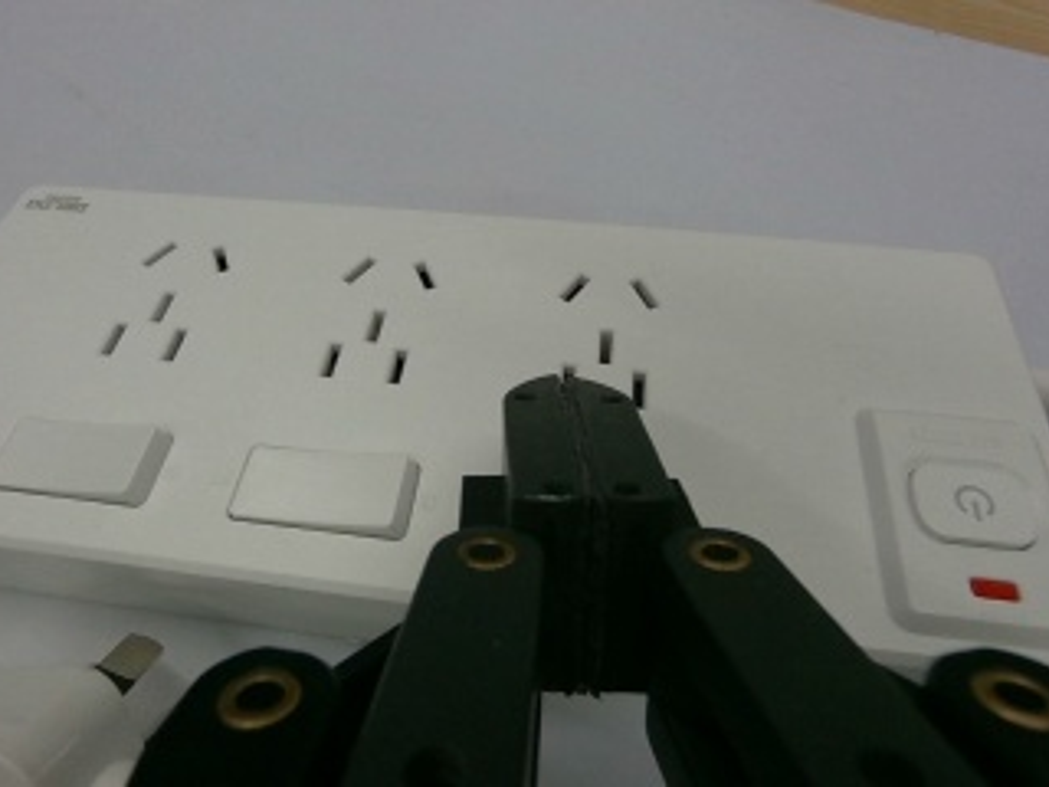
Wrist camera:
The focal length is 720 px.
### Find the power button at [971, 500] in the camera frame (x right, y down, z forward) and report its coordinates in mm.
(74, 17, 111)

### What are the coordinates, in mm, of the power strip in a camera-centered frame with axes x right, y down, z forward?
(-57, 6, 125)

